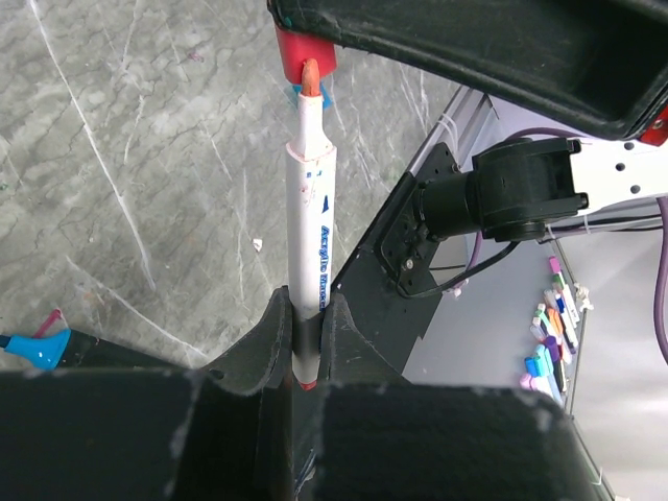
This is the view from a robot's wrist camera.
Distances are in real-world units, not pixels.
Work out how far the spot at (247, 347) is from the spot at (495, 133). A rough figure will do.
That's roughly 64 cm.
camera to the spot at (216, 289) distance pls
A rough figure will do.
The depth is 27 cm.
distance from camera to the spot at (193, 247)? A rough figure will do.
Close to 26 cm.
